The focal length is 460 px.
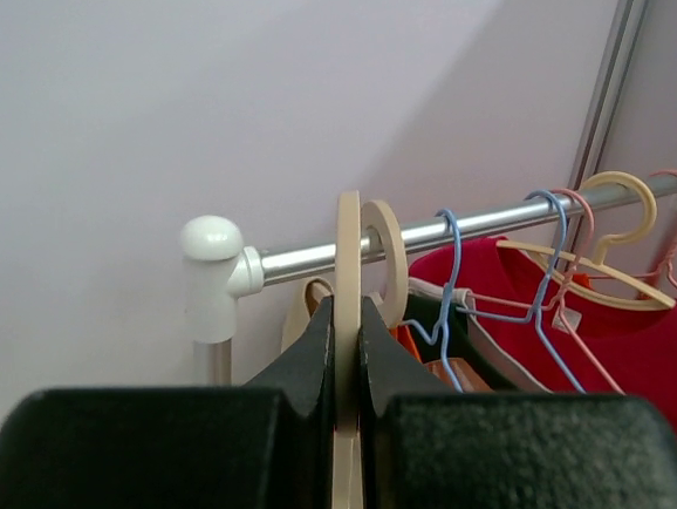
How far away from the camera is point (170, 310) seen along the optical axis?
51.1 centimetres

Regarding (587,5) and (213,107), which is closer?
(213,107)

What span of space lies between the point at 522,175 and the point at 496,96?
5.56 inches

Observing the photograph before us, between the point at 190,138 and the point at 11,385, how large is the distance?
0.308 m

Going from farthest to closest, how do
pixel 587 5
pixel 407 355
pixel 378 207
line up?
pixel 587 5 > pixel 378 207 > pixel 407 355

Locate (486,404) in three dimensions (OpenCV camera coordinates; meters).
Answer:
(0.011, 0.011, 0.033)

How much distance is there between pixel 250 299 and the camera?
553 mm

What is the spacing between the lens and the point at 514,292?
48.0 cm

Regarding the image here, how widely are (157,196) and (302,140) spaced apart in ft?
0.523

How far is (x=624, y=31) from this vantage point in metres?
0.615

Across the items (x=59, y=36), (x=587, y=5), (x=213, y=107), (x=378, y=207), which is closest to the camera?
(x=378, y=207)

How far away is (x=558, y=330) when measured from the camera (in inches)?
17.97

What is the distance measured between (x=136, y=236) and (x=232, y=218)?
9.7 cm

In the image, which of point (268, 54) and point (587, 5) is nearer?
point (268, 54)

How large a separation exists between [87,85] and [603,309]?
50.5cm

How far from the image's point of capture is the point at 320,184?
0.527m

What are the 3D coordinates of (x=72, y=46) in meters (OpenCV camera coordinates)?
(-0.213, -0.166, 0.369)

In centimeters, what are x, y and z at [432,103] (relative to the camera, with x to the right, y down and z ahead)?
(11.4, -18.2, 54.9)

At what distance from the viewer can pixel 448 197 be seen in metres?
0.625

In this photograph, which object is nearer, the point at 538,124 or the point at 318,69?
the point at 318,69

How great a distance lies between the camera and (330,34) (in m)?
0.458

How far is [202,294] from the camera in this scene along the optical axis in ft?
0.739

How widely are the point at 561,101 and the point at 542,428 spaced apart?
2.373 feet
